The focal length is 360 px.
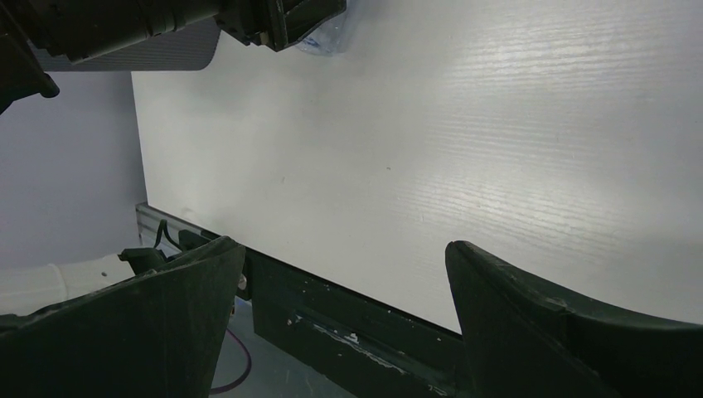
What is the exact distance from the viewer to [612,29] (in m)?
0.220

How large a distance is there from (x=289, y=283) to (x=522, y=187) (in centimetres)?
31.9

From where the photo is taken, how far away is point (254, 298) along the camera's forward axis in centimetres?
53.2

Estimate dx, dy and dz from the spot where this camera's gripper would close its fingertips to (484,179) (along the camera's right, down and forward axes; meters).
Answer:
(0.112, -0.033, 0.139)

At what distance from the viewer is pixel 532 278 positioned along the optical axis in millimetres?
97

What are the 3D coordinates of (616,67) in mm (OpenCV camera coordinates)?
(168, -82, 222)

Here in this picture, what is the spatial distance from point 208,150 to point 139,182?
12.09 inches

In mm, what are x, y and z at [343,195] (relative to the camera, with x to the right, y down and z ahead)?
(-5, -2, 387)

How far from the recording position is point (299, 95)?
1.312ft

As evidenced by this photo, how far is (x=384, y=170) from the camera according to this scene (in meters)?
0.348

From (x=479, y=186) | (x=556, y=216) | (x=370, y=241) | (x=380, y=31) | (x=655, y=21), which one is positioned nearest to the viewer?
(x=655, y=21)

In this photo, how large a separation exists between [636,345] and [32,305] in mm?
471

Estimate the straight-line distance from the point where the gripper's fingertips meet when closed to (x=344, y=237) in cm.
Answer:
25.1

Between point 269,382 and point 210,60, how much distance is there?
1.604ft

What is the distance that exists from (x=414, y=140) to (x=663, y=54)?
17.2cm

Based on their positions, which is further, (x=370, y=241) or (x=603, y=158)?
(x=370, y=241)

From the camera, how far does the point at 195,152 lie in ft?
1.863

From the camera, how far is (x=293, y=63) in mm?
396

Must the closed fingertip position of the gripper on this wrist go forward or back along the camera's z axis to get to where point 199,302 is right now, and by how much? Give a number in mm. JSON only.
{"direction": "back", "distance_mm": 42}

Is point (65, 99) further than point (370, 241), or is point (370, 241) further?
point (65, 99)

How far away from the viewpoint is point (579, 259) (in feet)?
0.841

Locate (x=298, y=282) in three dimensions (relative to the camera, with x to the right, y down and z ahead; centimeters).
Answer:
(-6.6, 11.0, 46.5)

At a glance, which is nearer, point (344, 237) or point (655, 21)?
point (655, 21)

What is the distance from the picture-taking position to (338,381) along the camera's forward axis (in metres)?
0.449

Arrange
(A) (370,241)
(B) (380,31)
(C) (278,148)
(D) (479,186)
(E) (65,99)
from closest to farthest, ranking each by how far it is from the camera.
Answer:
(D) (479,186), (B) (380,31), (A) (370,241), (C) (278,148), (E) (65,99)

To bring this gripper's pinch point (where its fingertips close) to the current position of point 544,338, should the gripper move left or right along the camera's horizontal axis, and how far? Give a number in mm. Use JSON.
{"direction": "right", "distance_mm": 44}

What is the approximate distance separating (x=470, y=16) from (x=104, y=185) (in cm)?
72.7
